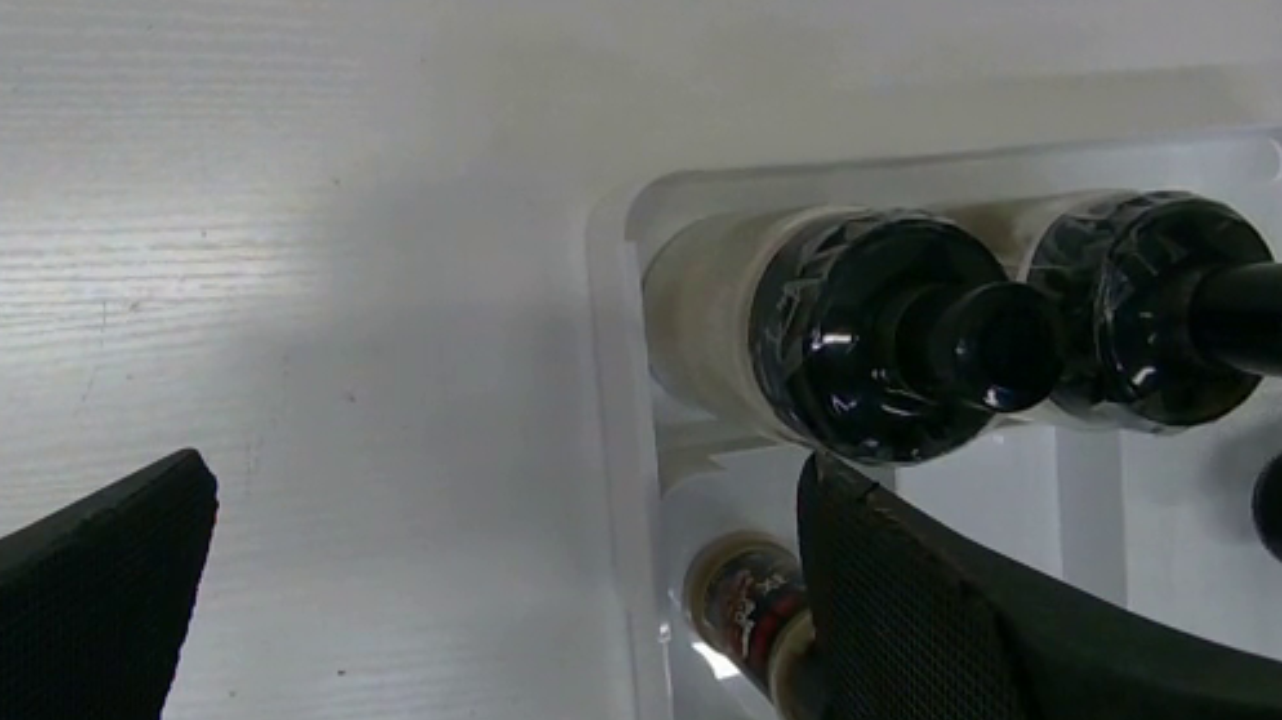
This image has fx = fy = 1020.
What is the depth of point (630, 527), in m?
0.33
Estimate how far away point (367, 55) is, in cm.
30.3
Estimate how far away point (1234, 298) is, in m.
0.21
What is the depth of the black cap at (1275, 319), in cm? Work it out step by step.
Physical span ≈ 2.3 cm
Edge pixels: (1275, 264), (1275, 375)
Span in pixels = 375 − 264 = 111 px
Depth = focal length × physical span / span in pixels = 1020 × 2.3 / 111 = 21.1 cm
